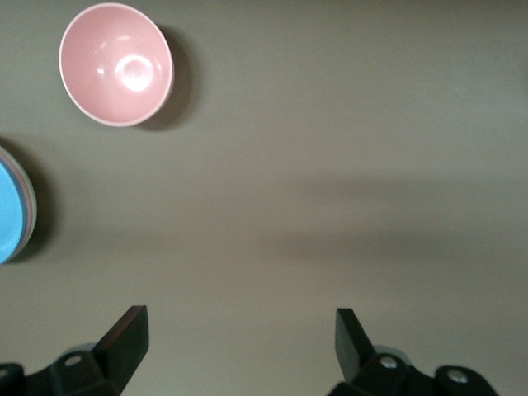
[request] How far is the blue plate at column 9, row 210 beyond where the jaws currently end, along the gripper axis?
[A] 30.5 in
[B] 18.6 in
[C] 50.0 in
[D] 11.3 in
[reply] D
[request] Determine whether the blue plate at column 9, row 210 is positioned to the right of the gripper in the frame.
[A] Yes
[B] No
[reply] B
